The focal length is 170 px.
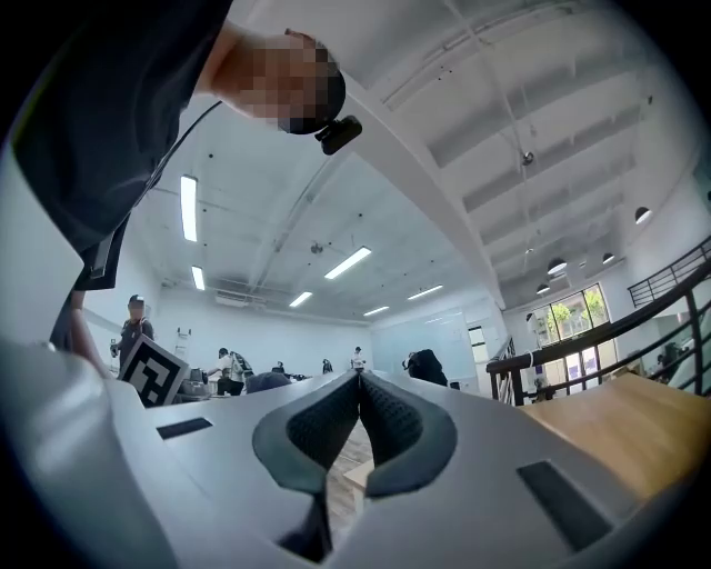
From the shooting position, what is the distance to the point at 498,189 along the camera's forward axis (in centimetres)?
249.2

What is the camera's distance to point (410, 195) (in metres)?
1.06

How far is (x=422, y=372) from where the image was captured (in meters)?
2.06

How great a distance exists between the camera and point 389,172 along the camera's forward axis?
35.54 inches

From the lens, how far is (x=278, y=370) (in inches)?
178.02

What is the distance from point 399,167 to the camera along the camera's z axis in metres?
0.87
